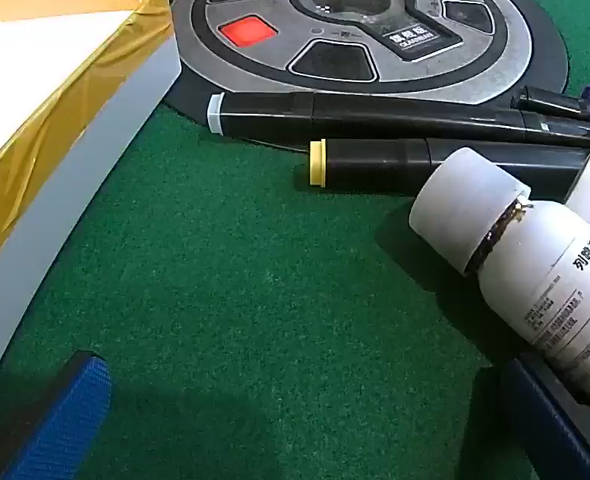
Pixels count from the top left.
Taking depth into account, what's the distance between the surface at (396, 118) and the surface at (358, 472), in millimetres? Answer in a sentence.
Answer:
The straight-line distance between the surface at (396, 118) and the surface at (358, 472) is 108 millimeters.
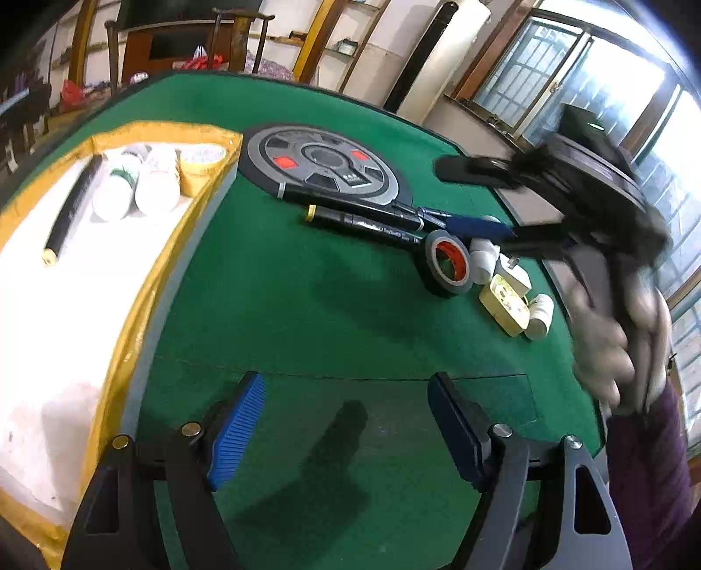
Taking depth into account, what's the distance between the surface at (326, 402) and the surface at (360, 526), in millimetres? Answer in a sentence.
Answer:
The straight-line distance between the surface at (326, 402) and the surface at (360, 526) is 76 millimeters.
